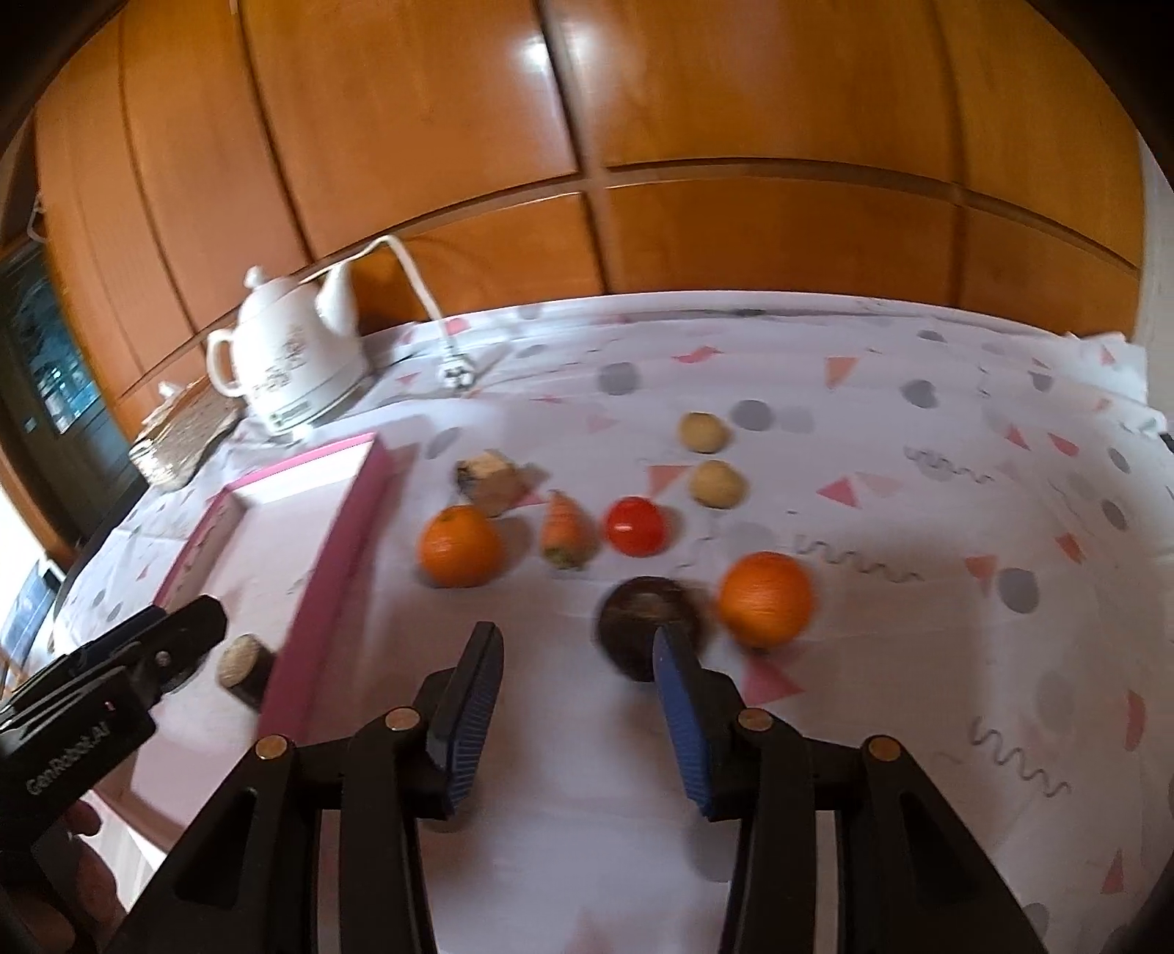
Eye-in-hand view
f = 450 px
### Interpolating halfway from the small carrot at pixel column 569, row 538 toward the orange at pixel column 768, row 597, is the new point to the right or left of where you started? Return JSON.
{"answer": "right"}

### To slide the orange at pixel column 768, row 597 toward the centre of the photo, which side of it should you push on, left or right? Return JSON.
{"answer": "right"}

